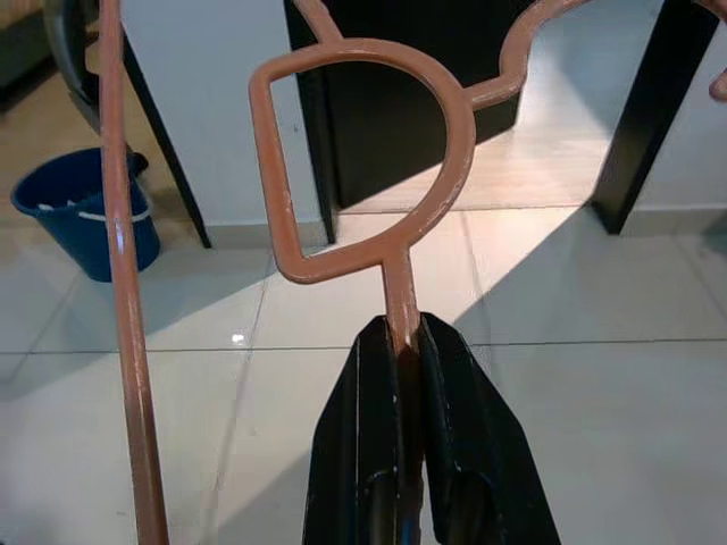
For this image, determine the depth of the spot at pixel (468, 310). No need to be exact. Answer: about 1016 millimetres
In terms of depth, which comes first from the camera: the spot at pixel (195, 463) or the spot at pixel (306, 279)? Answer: the spot at pixel (306, 279)
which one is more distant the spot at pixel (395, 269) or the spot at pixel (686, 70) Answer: the spot at pixel (686, 70)
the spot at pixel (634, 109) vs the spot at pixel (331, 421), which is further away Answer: the spot at pixel (634, 109)
